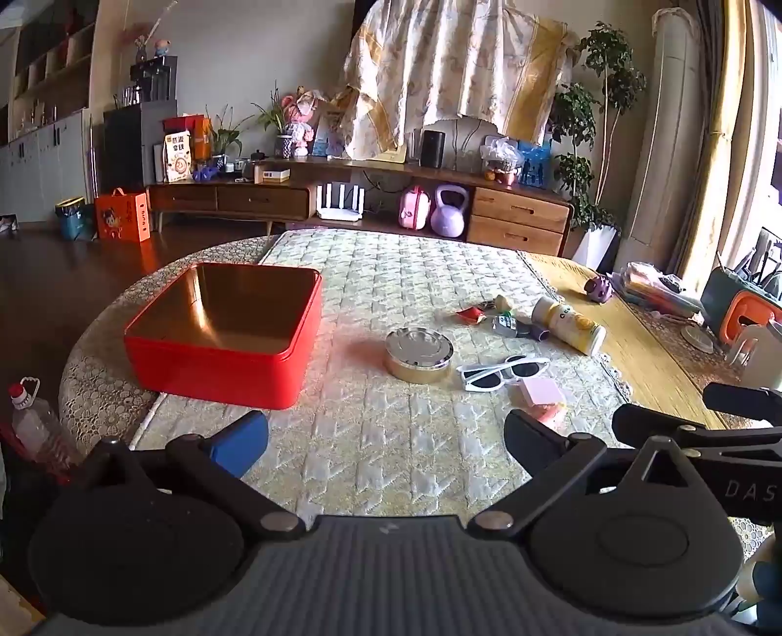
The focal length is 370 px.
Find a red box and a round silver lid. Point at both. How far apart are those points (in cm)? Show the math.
Red box: pixel (226, 332), depth ≈ 41.3 cm
Round silver lid: pixel (416, 347), depth ≈ 40.4 cm
Difference across the image ≈ 22.7 cm
Depth difference = 41.3 - 40.4 = 0.9 cm
Straight-line distance = √(difference across the image² + depth difference²) = √(22.7² + 0.9²) = 22.7 cm
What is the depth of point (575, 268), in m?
0.75
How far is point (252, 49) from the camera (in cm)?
167.9
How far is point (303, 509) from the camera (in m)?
0.24
